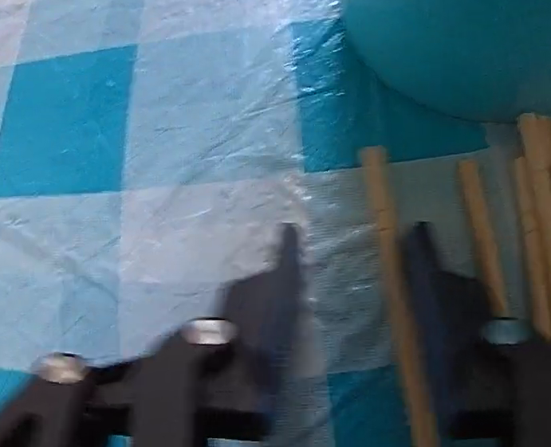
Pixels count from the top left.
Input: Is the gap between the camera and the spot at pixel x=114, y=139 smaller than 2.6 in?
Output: nope
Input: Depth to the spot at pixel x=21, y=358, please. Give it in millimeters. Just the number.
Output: 136
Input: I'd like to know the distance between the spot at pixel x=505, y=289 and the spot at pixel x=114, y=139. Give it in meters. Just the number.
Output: 0.126
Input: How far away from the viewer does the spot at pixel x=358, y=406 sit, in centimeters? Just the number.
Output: 12.0
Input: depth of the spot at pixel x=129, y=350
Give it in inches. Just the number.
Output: 5.2
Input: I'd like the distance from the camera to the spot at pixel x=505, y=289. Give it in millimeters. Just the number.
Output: 121
